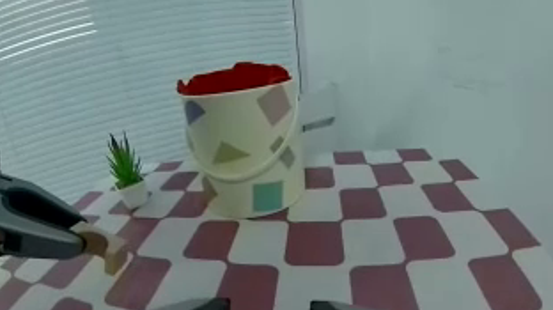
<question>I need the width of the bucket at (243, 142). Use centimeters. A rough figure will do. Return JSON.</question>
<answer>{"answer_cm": 16}</answer>
